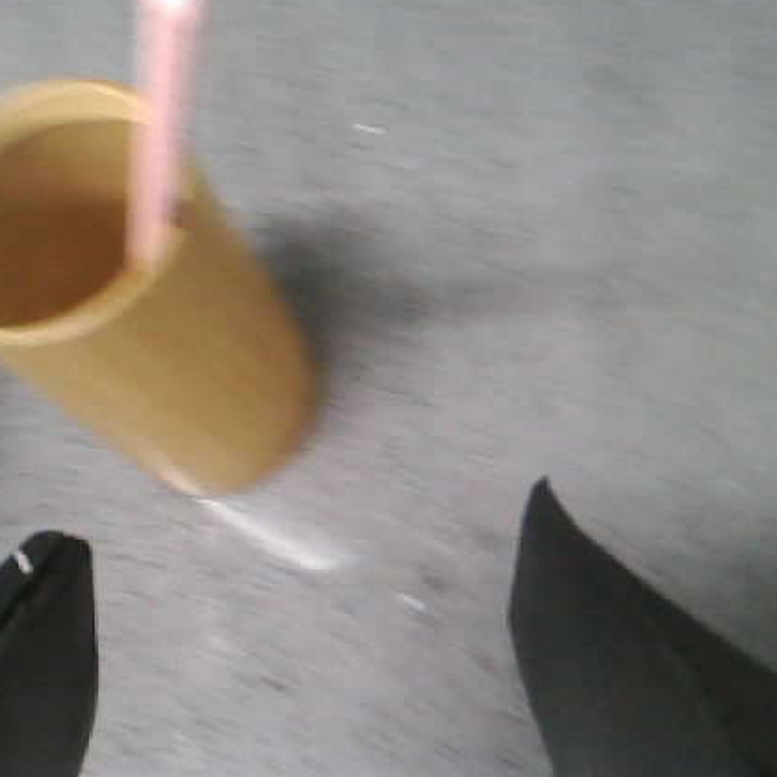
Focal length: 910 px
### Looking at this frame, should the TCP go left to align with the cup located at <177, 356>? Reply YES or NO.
YES.

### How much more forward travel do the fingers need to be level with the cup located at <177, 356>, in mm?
~141 millimetres.

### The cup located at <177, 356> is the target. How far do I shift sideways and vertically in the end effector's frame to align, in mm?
Left 33 millimetres / down 24 millimetres.

